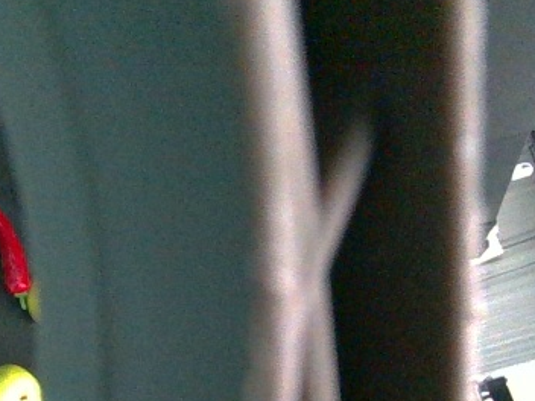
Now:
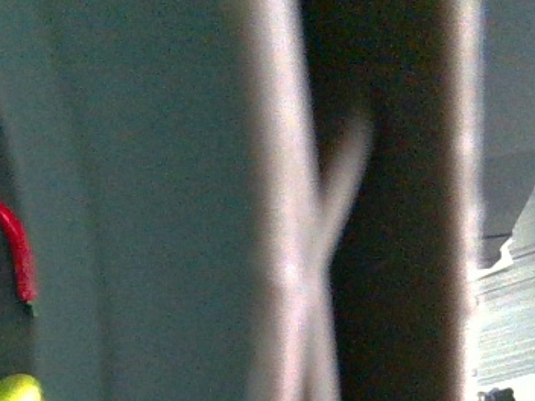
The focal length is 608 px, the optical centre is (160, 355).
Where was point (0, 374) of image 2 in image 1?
out of view
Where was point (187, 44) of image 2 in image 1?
on the gripper
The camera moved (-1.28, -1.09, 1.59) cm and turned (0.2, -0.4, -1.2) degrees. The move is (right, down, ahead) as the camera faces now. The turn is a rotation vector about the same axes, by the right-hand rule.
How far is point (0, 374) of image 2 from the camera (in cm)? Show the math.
In image 1: out of view, so can't triangulate
Estimated depth ≈ 70.7 cm
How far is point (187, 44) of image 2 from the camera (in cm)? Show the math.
In image 1: it moves with the camera, so can't triangulate
Estimated depth ≈ 4.7 cm
